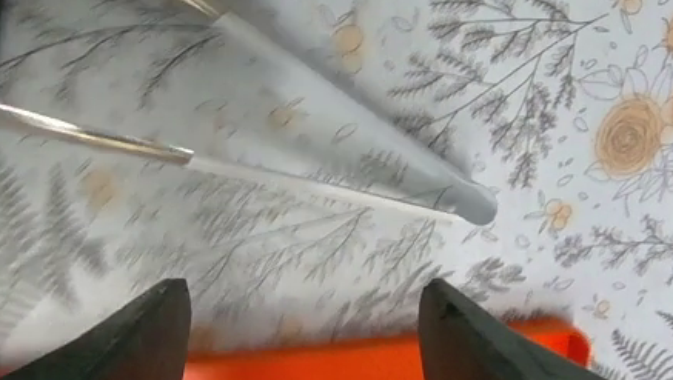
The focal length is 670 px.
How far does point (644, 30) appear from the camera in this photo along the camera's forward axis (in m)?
0.32

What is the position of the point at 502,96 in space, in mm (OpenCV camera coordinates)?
(75, -42, 308)

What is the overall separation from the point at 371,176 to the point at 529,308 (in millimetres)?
119

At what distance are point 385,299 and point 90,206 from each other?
14.1 centimetres

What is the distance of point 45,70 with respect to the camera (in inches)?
9.49

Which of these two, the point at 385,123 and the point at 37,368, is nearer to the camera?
the point at 37,368

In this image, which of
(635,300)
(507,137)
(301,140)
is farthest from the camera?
(635,300)

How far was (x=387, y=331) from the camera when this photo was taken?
322 millimetres

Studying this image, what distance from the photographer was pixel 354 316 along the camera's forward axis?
0.31 m

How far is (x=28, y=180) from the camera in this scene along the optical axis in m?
0.25

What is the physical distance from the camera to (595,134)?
331mm

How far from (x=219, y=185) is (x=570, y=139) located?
170mm

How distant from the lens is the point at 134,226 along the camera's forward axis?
0.27 m

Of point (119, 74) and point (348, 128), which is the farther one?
point (348, 128)

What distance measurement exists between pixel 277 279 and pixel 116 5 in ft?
0.43

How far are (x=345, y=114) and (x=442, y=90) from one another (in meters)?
0.05

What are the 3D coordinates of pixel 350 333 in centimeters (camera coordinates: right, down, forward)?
(0.6, 6.8, 31.6)

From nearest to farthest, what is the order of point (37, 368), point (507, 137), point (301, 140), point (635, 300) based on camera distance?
point (37, 368)
point (301, 140)
point (507, 137)
point (635, 300)

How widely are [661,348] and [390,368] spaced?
172mm

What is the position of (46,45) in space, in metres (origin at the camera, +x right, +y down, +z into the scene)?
(-0.106, -0.053, 0.239)

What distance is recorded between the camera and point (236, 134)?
27.2 centimetres

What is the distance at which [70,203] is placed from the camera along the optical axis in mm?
257

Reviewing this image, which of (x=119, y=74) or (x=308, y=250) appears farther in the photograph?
(x=308, y=250)
